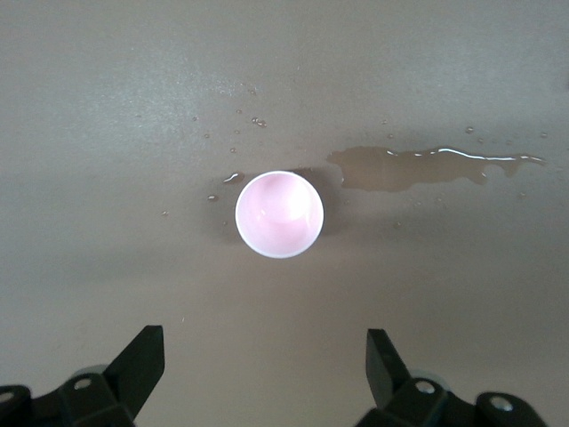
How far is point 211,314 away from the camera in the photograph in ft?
1.375

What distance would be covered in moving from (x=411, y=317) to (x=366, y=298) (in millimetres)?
61

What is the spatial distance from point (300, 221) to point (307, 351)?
0.568 ft

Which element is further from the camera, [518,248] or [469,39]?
[518,248]

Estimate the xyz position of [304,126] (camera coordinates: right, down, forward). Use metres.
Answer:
(0.018, -0.095, 0.362)

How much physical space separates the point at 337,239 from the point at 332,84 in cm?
16.7

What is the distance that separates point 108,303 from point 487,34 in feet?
1.677

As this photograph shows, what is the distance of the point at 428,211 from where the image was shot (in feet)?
1.259

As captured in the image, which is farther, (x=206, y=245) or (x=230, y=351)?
(x=230, y=351)

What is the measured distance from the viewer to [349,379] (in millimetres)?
441

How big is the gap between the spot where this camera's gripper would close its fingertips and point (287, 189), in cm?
23.0

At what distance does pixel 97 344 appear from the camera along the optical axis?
0.432 metres

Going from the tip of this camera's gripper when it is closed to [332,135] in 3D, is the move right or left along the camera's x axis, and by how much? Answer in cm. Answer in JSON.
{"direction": "right", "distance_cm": 5.8}

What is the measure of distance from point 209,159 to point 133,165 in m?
0.083

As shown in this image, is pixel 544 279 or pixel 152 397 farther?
pixel 152 397

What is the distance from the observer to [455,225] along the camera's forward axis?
0.387m

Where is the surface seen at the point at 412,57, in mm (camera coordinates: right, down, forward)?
(126, -160, 343)

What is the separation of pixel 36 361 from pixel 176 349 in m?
0.183

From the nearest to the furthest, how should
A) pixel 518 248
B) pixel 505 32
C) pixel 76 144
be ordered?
pixel 505 32 → pixel 76 144 → pixel 518 248

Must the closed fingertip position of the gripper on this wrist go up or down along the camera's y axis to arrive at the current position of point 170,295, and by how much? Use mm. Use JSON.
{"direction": "down", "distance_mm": 32}

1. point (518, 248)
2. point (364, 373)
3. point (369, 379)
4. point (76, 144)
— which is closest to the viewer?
point (369, 379)

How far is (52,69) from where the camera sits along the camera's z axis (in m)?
0.349

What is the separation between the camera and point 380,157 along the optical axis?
36.9cm

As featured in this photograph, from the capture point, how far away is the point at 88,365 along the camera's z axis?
1.443 feet

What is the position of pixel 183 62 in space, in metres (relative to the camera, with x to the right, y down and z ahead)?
(-0.105, -0.156, 0.347)

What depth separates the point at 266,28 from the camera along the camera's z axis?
338 mm

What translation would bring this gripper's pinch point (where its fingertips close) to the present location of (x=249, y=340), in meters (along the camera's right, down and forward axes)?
(-0.037, 0.090, 0.263)
